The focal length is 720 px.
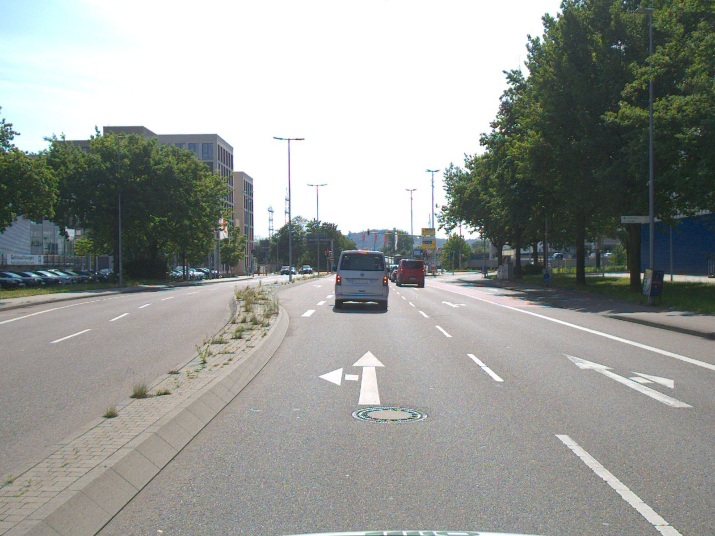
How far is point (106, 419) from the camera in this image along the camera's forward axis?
723 cm

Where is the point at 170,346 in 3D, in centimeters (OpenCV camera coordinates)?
(-355, 142, 1383)

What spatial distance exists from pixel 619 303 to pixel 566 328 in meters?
10.7

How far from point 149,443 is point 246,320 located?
11351 millimetres

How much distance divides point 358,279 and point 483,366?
1332 cm

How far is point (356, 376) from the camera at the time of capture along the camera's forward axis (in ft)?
32.3

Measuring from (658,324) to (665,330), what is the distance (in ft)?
5.21

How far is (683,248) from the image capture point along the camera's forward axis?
63.2 meters

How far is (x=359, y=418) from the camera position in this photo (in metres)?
7.17

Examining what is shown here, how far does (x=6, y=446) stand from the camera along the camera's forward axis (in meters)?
6.26

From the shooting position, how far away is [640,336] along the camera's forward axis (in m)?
15.6

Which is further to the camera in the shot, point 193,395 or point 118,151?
point 118,151

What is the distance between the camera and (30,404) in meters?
8.37

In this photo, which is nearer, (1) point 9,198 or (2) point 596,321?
(2) point 596,321

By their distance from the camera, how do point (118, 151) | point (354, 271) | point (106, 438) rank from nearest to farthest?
point (106, 438)
point (354, 271)
point (118, 151)

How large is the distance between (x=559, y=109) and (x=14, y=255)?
60247mm

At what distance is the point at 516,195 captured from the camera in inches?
1805

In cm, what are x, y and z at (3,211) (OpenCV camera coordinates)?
(-1636, -248, 3401)

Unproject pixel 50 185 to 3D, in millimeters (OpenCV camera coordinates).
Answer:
(-14789, -3815, 35361)

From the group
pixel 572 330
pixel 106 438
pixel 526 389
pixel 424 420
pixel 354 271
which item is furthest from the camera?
pixel 354 271

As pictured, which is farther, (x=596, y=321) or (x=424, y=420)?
(x=596, y=321)

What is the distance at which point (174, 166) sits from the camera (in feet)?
176

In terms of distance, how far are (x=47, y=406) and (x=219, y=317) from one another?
12928 mm
